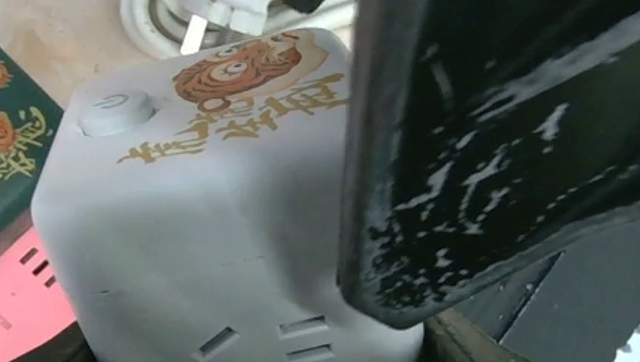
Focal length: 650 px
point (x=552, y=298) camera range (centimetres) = 30.5
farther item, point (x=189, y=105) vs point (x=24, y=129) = point (x=24, y=129)
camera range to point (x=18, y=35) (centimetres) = 26.5
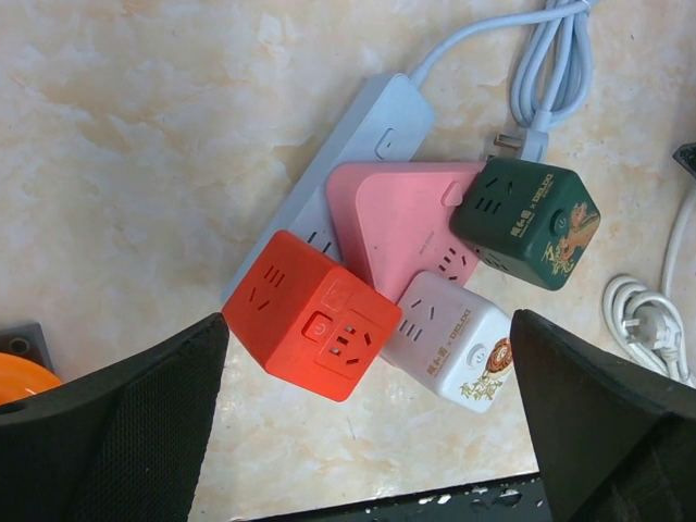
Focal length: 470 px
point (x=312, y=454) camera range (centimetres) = 32.9
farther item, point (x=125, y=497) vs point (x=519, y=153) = point (x=519, y=153)
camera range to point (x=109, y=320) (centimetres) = 28.1
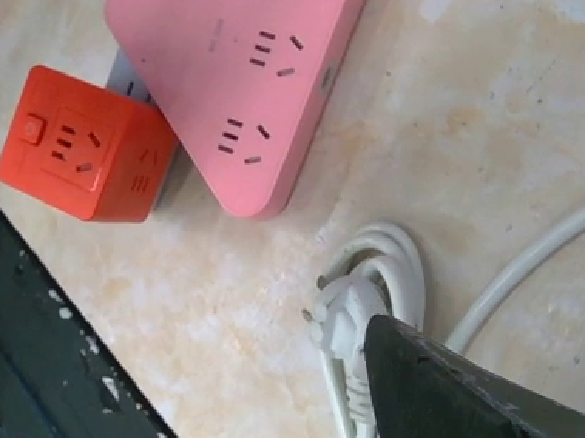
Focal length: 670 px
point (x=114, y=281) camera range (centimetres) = 38.7
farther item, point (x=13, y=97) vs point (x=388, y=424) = point (x=13, y=97)
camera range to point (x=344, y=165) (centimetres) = 31.8
